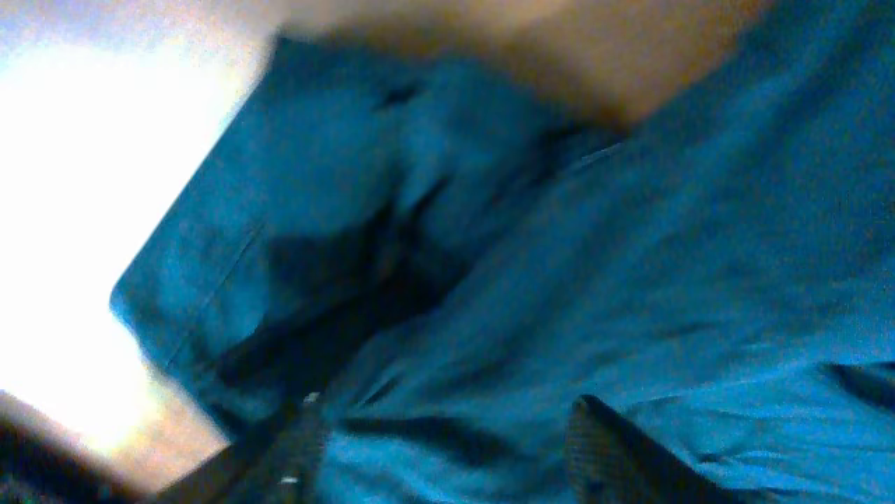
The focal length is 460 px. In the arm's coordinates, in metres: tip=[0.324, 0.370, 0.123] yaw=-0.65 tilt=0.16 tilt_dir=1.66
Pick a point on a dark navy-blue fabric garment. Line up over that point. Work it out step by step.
Dark navy-blue fabric garment: at (650, 270)
Spot straight below the gripper: (470, 266)
Error right in the picture ≈ 0.070 m
Error up in the picture ≈ 0.003 m
Picture right, in the arm's axes = (cos(yaw), sin(yaw)) = (cos(-0.65), sin(-0.65)) = (0.796, -0.605)
Picture up, in the arm's axes = (-sin(yaw), cos(yaw)) = (0.605, 0.796)
Move = error right × picture right + error up × picture up = 0.070 × (0.796, -0.605) + 0.003 × (0.605, 0.796) = (0.058, -0.040) m
Goal = tip + move = (0.324, 0.370) + (0.058, -0.040) = (0.382, 0.330) m
Length of the move = √(0.058² + (-0.040)²) = 0.070 m
Lined up before moving (within 0.02 m)? 0.070 ≥ 0.02, so no
